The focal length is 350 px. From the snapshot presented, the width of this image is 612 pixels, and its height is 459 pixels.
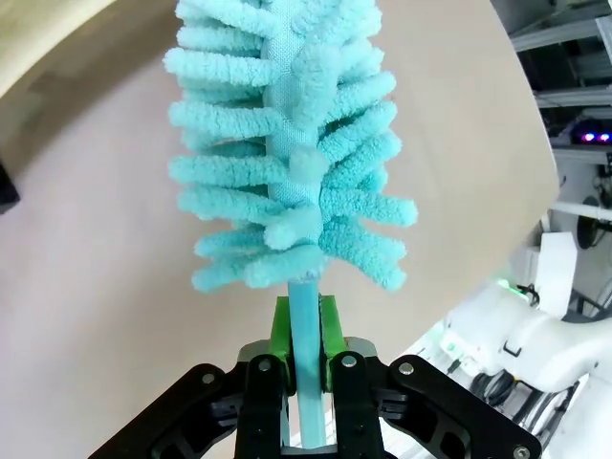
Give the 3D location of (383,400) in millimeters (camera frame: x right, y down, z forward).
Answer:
(24, 51, 98)

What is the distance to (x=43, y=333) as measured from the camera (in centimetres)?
26.6

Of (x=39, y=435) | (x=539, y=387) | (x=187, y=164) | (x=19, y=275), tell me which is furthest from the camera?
(x=539, y=387)

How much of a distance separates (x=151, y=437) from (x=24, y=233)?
0.28m

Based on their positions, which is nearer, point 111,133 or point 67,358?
point 111,133

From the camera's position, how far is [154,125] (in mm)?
267

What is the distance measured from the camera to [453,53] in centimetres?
33.4

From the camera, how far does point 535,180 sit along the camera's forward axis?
41.2 centimetres

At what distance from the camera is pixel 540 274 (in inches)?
61.94

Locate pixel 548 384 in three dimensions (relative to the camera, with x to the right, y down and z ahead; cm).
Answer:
(34.7, 21.7, 38.1)

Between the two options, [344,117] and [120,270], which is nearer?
[344,117]

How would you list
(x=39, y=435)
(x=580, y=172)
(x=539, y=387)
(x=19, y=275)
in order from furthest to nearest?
(x=580, y=172) → (x=539, y=387) → (x=39, y=435) → (x=19, y=275)

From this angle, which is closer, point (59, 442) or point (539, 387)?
point (59, 442)

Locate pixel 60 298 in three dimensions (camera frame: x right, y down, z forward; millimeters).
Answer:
(-234, 61, 268)

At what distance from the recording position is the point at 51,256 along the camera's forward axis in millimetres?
258

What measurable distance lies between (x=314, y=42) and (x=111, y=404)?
387 millimetres

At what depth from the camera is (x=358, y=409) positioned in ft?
0.29

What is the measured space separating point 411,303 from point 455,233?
97 millimetres

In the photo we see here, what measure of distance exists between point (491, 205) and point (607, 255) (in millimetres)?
2713

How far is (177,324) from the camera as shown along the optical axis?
0.31 meters

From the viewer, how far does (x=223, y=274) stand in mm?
95

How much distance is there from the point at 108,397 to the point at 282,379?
30.9 centimetres
